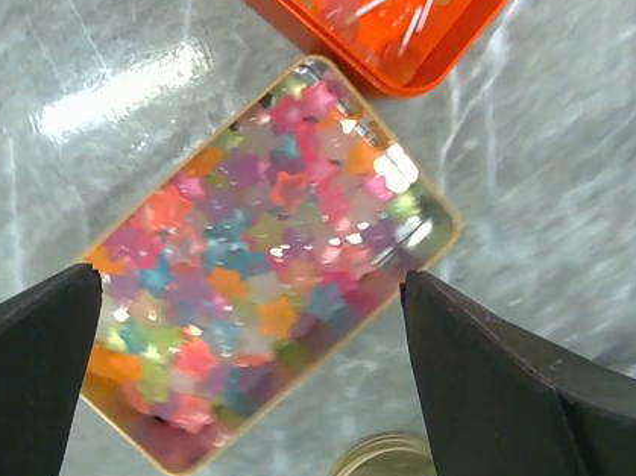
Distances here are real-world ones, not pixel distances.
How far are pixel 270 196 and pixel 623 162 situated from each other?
0.688ft

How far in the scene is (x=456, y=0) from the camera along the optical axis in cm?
31.6

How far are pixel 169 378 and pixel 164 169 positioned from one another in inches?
4.41

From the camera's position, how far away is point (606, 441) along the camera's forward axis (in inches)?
2.50

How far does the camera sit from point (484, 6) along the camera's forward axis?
286 millimetres

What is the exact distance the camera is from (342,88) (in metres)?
0.297

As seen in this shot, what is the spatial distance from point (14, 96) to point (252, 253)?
146mm

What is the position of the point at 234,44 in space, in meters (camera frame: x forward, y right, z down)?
(0.302, -0.043, -0.100)

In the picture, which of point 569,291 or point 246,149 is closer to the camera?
point 246,149

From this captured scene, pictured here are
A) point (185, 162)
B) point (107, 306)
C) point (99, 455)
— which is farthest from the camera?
point (99, 455)

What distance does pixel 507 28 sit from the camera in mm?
328

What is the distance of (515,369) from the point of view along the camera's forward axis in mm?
88

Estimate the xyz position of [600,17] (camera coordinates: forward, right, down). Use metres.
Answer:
(0.337, 0.158, -0.124)

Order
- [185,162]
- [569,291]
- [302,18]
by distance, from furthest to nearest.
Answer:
[569,291] → [185,162] → [302,18]

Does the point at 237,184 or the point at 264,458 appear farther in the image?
the point at 264,458

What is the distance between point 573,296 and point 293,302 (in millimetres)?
173

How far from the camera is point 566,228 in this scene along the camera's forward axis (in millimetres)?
359

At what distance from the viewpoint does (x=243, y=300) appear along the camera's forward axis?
0.317 metres

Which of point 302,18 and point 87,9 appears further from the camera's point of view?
point 87,9

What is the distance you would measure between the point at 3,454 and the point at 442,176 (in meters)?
0.279

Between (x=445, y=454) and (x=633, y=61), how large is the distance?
30.9 centimetres

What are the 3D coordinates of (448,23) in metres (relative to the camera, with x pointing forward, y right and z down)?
(0.318, 0.070, -0.115)

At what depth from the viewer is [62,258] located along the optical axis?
30.6 centimetres
